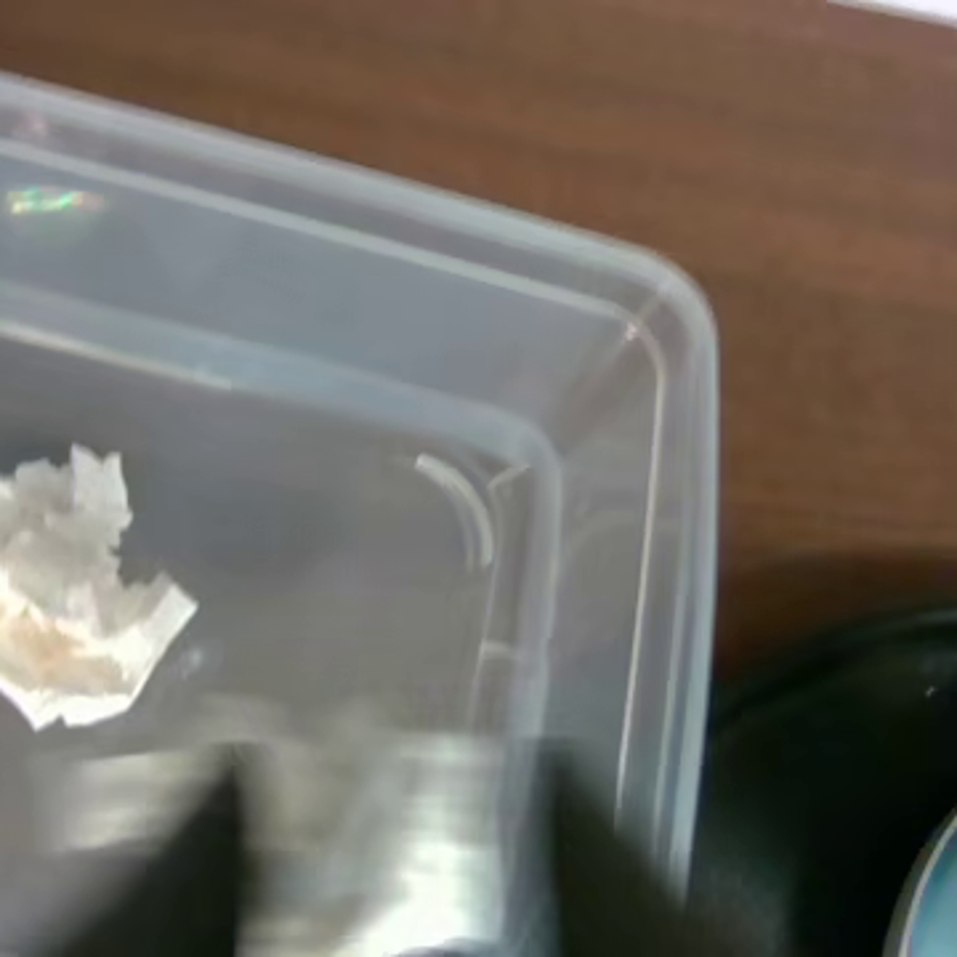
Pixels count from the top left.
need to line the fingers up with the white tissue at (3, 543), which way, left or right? Left.
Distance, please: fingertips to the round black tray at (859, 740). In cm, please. Around 22.0 centimetres.
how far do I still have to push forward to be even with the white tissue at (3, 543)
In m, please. Around 0.114 metres.
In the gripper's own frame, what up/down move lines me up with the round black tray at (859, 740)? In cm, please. Down 11.3 centimetres.
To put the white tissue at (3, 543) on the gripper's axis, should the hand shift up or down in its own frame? Down.
